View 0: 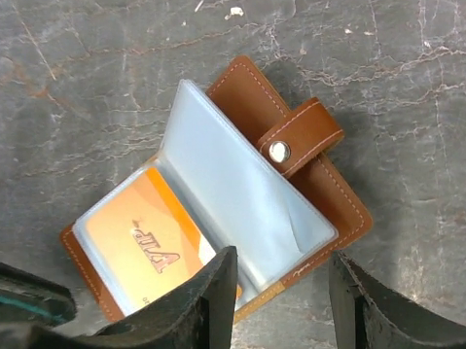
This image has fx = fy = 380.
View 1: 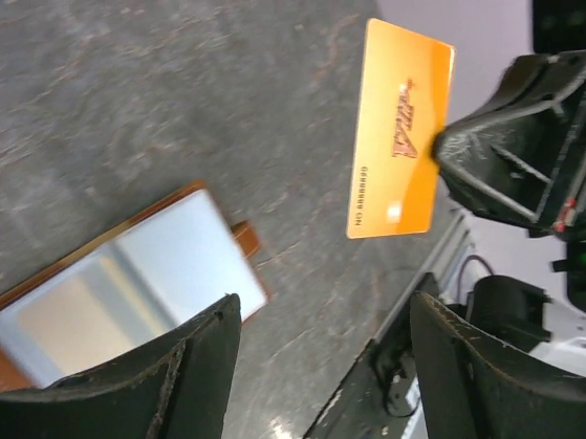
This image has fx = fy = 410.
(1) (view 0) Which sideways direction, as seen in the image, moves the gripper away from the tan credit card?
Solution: right
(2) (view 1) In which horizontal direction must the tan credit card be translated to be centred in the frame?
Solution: left
